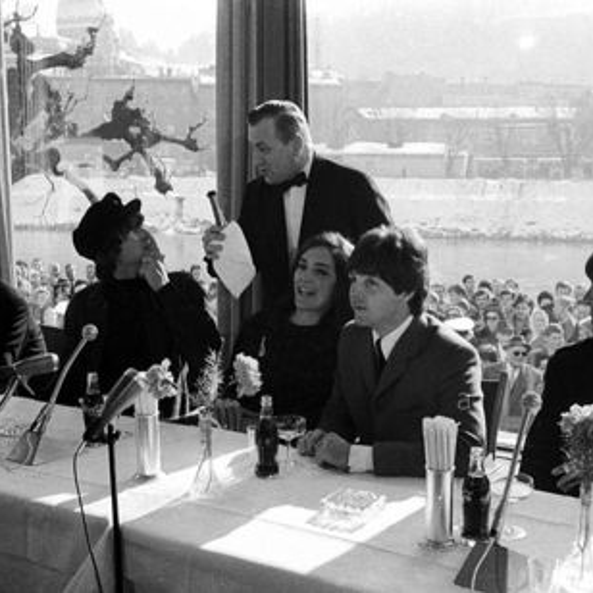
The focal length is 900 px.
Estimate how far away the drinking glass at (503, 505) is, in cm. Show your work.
Edge pixels: (514, 472), (506, 539)
True size parallel to the image plane ~ 13.9 cm
Size in pixels = sqrt((514 - 506)**2 + (539 - 472)**2) = 67 px
Distance from the camera = focal length * true size / size in pixels = 900 * 13.9 / 67 = 186.7 cm
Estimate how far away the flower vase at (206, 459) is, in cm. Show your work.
Edge pixels: (209, 407), (199, 496)
True size parallel to the image plane ~ 20.8 cm
Size in pixels = sqrt((209 - 199)**2 + (496 - 407)**2) = 90 px
Distance from the camera = focal length * true size / size in pixels = 900 * 20.8 / 90 = 208.0 cm
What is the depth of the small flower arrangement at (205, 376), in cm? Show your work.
Edge pixels: (216, 351), (199, 409)
True size parallel to the image plane ~ 14.5 cm
Size in pixels = sqrt((216 - 199)**2 + (409 - 351)**2) = 60 px
Distance from the camera = focal length * true size / size in pixels = 900 * 14.5 / 60 = 217.5 cm
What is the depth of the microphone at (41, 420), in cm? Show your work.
Edge pixels: (88, 324), (18, 464)
True size parallel to the image plane ~ 40.5 cm
Size in pixels = sqrt((88 - 18)**2 + (464 - 324)**2) = 157 px
Distance from the camera = focal length * true size / size in pixels = 900 * 40.5 / 157 = 232.2 cm
